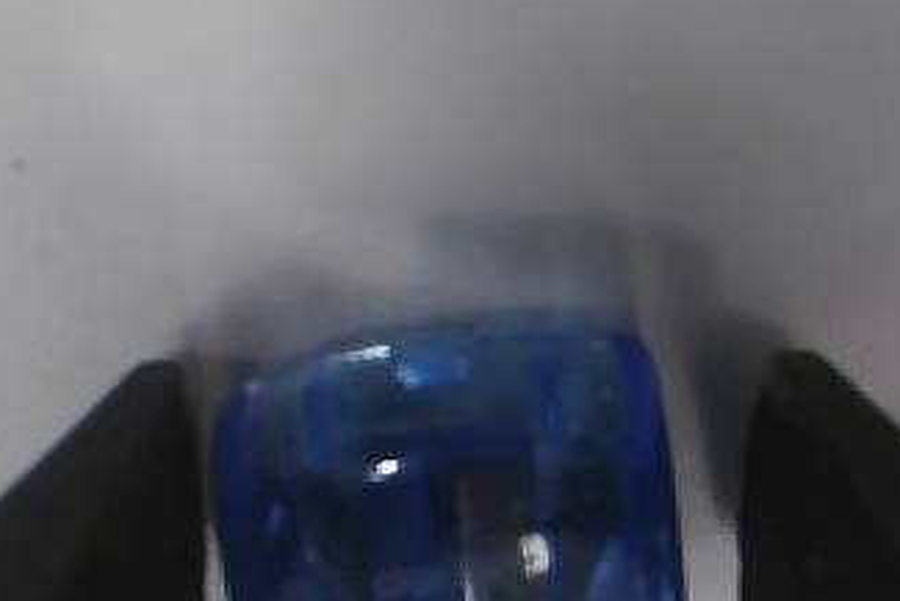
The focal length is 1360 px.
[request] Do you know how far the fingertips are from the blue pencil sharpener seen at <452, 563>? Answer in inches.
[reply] Approx. 0.7 in.
